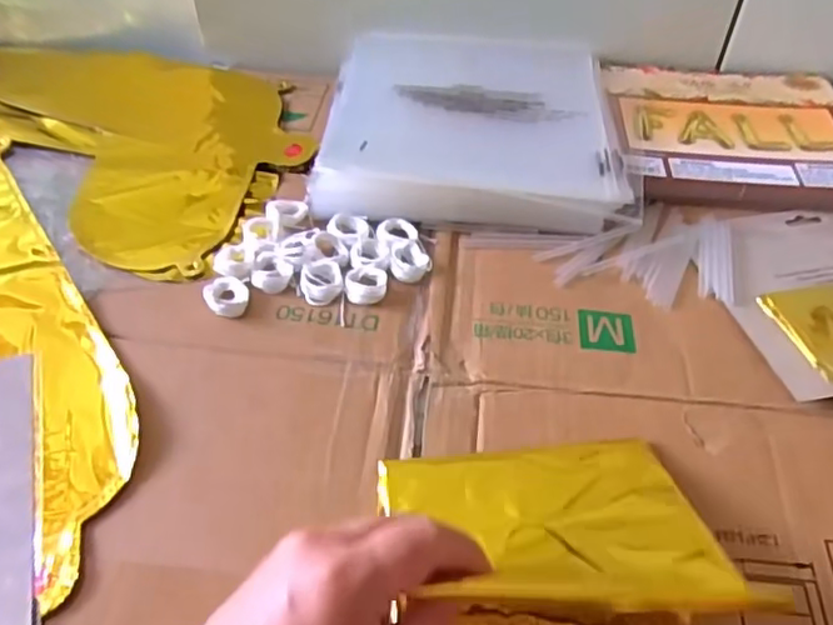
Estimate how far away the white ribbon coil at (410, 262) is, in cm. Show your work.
Edge pixels: (410, 240), (410, 283)
True size ≈ 2.9 cm
Size in the image = 283 - 240 = 43 px
Focal length ≈ 730 px
Depth = focal length × true size / size in the image = 730 × 2.9 / 43 = 49.2 cm
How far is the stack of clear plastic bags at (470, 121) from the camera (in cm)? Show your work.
Edge pixels: (309, 178), (634, 199)
True size ≈ 25.2 cm
Size in the image = √((634 - 309)² + (199 - 178)²) = 326 px
Depth = focal length × true size / size in the image = 730 × 25.2 / 326 = 56.4 cm
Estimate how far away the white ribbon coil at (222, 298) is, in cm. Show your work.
Edge pixels: (202, 297), (249, 297)
True size ≈ 2.9 cm
Size in the image = 249 - 202 = 47 px
Depth = focal length × true size / size in the image = 730 × 2.9 / 47 = 45.0 cm
